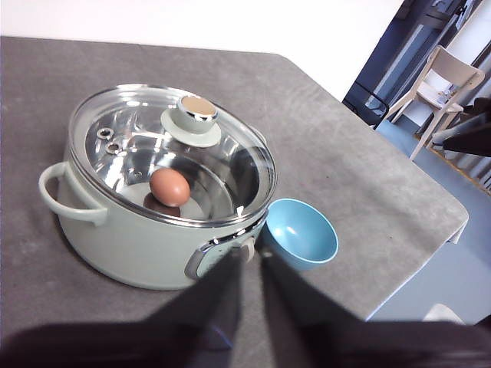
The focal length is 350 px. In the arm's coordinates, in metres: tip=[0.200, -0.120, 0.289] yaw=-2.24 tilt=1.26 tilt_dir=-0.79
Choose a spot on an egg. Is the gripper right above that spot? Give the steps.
Egg: at (169, 187)
Going straight down, the gripper lands: below the picture
Error right in the picture ≈ -0.033 m
Error up in the picture ≈ 0.244 m
Picture right, in the arm's axes = (cos(yaw), sin(yaw)) = (cos(-2.24), sin(-2.24)) = (-0.620, -0.784)
Picture up, in the arm's axes = (-sin(yaw), cos(yaw)) = (0.784, -0.620)
Move = error right × picture right + error up × picture up = -0.033 × (-0.620, -0.784) + 0.244 × (0.784, -0.620) = (0.212, -0.125) m
Target = tip + move = (0.200, -0.120) + (0.212, -0.125) = (0.412, -0.245) m
Length of the move = √(0.212² + (-0.125)²) = 0.246 m
Lined up (within 0.02 m)? 0.246 ≥ 0.02, so no
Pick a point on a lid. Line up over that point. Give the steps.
Lid: at (132, 130)
Going straight down, the gripper lands: below the picture
Error right in the picture ≈ -0.094 m
Error up in the picture ≈ 0.280 m
Picture right, in the arm's axes = (cos(yaw), sin(yaw)) = (cos(-2.24), sin(-2.24)) = (-0.620, -0.784)
Picture up, in the arm's axes = (-sin(yaw), cos(yaw)) = (0.784, -0.620)
Move = error right × picture right + error up × picture up = -0.094 × (-0.620, -0.784) + 0.280 × (0.784, -0.620) = (0.278, -0.100) m
Target = tip + move = (0.200, -0.120) + (0.278, -0.100) = (0.478, -0.220) m
Length of the move = √(0.278² + (-0.100)²) = 0.295 m
Lined up before the move (within 0.02 m)? 0.295 ≥ 0.02, so no
